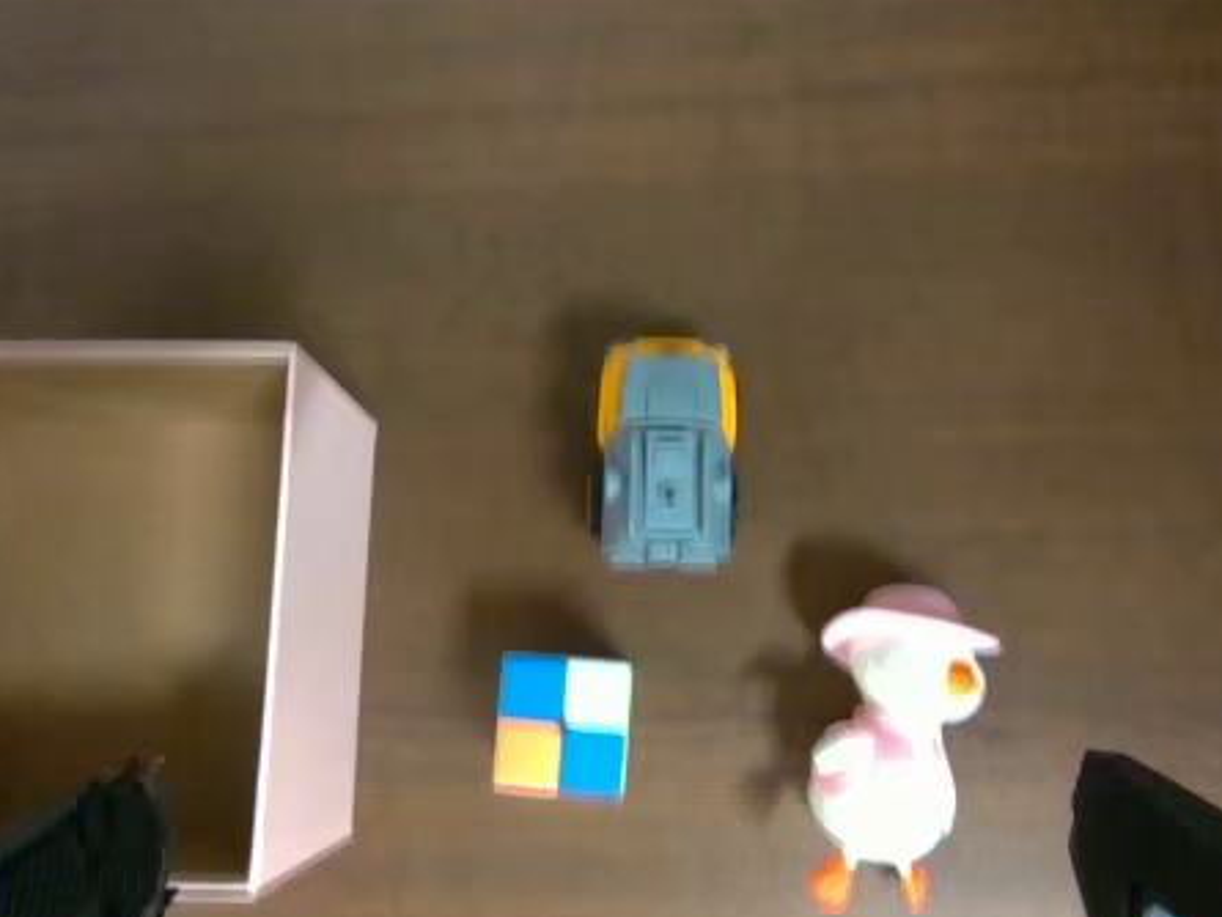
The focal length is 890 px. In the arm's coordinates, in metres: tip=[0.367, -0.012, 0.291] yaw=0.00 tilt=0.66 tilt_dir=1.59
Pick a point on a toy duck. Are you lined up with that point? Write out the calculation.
Toy duck: at (882, 792)
Spot straight below the gripper: (609, 723)
Gap right in the image: about 0.103 m
Gap up in the image: about -0.025 m
Image right, in the arm's axes = (cos(yaw), sin(yaw)) = (cos(0.00), sin(0.00)) = (1.000, 0.000)
Image up, in the arm's axes = (-sin(yaw), cos(yaw)) = (0.000, 1.000)
Move = gap right * image right + gap up * image up = 0.103 * (1.000, 0.000) + (-0.025) * (0.000, 1.000) = (0.103, -0.025) m
Goal = tip + move = (0.367, -0.012) + (0.103, -0.025) = (0.470, -0.037) m
Length of the move = sqrt(0.103^2 + (-0.025)^2) = 0.106 m
Lined up (within 0.02 m)? 0.106 >= 0.02, so no
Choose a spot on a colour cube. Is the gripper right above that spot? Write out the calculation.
Colour cube: at (564, 693)
Spot straight below the gripper: (609, 723)
Gap right in the image: about -0.017 m
Gap up in the image: about 0.011 m
Image right, in the arm's axes = (cos(yaw), sin(yaw)) = (cos(0.00), sin(0.00)) = (1.000, 0.000)
Image up, in the arm's axes = (-sin(yaw), cos(yaw)) = (0.000, 1.000)
Move = gap right * image right + gap up * image up = -0.017 * (1.000, 0.000) + 0.011 * (0.000, 1.000) = (-0.017, 0.011) m
Goal = tip + move = (0.367, -0.012) + (-0.017, 0.011) = (0.350, -0.001) m
Length of the move = sqrt((-0.017)^2 + 0.011^2) = 0.02025 m
Lined up (within 0.02 m)? 0.02025 >= 0.02, so no
